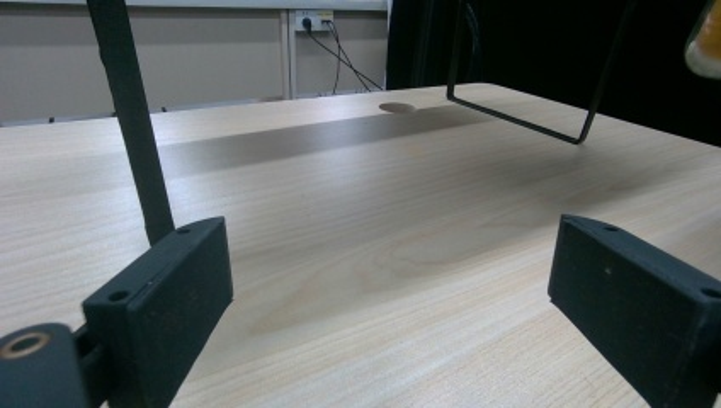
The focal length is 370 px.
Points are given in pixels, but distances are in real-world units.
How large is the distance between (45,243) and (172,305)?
0.21 metres

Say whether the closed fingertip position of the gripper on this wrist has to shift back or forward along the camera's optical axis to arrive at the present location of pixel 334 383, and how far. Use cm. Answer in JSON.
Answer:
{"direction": "forward", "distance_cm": 3.1}

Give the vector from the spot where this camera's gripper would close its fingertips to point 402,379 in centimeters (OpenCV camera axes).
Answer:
(0.7, 6.3, 3.4)

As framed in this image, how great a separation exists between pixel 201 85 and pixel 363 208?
1.24 m

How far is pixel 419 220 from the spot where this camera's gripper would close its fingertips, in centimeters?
14.6

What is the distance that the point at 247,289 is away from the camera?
0.19 meters

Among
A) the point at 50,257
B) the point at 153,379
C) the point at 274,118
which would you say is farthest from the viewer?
the point at 274,118

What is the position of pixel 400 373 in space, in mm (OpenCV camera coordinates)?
(16, 69, 150)

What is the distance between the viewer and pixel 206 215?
0.816ft

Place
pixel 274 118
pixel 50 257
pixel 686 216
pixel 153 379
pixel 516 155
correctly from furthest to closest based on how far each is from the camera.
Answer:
pixel 274 118 → pixel 516 155 → pixel 686 216 → pixel 50 257 → pixel 153 379

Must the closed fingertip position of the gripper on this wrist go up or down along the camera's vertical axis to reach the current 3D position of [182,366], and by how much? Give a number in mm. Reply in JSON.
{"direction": "down", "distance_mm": 24}

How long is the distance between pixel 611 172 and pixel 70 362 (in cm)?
40.9

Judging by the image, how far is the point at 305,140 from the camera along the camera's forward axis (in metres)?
0.38

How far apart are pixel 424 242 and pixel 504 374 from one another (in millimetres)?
96

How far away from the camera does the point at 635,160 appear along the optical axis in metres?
0.38

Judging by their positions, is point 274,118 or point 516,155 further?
point 274,118

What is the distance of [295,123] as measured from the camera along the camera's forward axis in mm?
432

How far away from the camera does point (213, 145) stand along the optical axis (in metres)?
0.36

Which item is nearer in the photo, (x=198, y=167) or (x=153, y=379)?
(x=153, y=379)

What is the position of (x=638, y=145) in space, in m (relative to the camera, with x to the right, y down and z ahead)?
(0.322, -0.069, 0.425)

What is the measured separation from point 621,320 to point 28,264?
264 millimetres

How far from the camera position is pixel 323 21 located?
1.39 m

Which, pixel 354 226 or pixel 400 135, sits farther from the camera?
pixel 400 135

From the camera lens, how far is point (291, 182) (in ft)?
0.97

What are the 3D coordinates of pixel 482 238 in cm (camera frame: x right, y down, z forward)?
(7.9, 2.2, 24.0)

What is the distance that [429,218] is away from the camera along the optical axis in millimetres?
259

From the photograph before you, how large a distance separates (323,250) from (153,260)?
0.499 feet
